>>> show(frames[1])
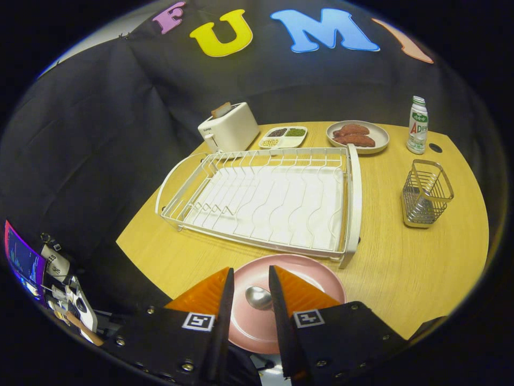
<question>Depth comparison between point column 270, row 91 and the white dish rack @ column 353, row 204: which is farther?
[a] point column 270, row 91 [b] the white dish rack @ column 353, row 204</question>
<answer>[a] point column 270, row 91</answer>
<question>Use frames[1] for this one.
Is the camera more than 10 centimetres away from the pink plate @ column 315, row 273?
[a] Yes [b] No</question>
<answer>[a] Yes</answer>
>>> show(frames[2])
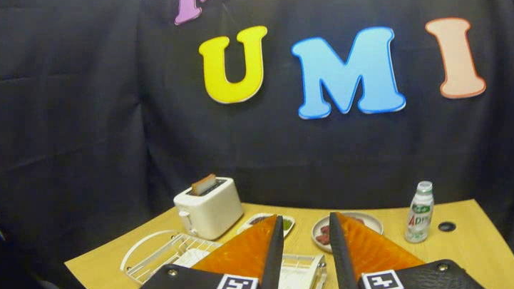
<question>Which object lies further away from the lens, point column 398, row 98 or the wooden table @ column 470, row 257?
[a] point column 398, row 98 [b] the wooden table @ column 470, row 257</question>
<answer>[a] point column 398, row 98</answer>
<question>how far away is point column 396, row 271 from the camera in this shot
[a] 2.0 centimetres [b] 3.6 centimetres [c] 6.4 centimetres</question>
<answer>[c] 6.4 centimetres</answer>
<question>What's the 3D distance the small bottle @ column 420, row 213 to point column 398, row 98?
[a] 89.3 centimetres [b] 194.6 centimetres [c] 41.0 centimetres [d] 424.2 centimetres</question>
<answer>[c] 41.0 centimetres</answer>
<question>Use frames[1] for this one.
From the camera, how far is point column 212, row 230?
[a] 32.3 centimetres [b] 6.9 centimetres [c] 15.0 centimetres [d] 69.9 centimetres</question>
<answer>[a] 32.3 centimetres</answer>
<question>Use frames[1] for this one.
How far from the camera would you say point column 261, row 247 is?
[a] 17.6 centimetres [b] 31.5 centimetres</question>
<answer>[b] 31.5 centimetres</answer>
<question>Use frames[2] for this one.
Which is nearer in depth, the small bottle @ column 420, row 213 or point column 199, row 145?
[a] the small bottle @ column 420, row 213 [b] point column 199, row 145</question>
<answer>[a] the small bottle @ column 420, row 213</answer>
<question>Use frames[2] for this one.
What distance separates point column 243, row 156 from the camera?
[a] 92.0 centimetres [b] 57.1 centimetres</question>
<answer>[a] 92.0 centimetres</answer>
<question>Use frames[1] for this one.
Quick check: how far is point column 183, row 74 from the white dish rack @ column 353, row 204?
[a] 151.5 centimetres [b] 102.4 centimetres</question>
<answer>[b] 102.4 centimetres</answer>
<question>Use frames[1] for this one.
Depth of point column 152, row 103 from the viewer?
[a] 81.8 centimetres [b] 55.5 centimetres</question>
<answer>[a] 81.8 centimetres</answer>
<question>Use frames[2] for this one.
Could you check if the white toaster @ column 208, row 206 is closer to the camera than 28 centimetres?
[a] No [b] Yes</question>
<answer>[a] No</answer>
